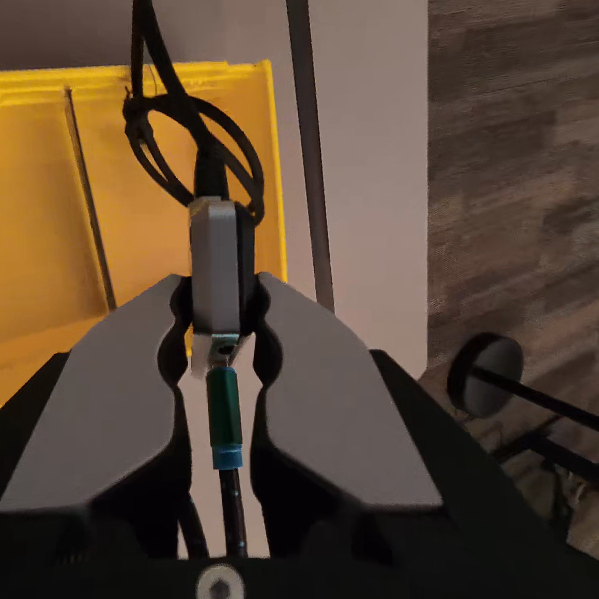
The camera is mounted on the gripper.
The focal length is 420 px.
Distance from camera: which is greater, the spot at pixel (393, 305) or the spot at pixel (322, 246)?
It would be the spot at pixel (393, 305).
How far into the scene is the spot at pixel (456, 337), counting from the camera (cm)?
The spot at pixel (456, 337) sits about 187 cm away.
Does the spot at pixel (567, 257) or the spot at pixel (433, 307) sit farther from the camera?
I think the spot at pixel (567, 257).
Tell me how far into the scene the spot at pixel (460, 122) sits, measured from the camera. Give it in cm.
It's about 156 cm away.
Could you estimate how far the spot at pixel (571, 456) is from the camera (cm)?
That's 220 cm.
